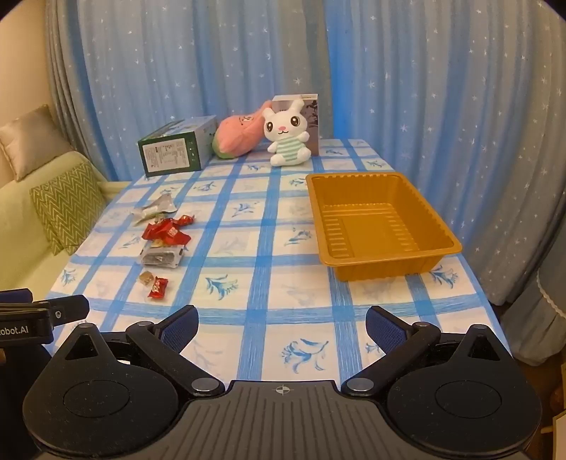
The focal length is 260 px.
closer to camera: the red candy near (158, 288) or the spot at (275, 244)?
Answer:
The red candy near (158, 288).
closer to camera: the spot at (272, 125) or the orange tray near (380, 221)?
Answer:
The orange tray near (380, 221).
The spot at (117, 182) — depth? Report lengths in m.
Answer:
1.257m.
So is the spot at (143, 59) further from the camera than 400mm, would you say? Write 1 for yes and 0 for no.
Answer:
1
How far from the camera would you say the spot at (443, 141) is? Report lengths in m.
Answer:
0.789m.
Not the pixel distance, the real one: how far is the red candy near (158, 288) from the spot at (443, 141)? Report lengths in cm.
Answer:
98.9cm.
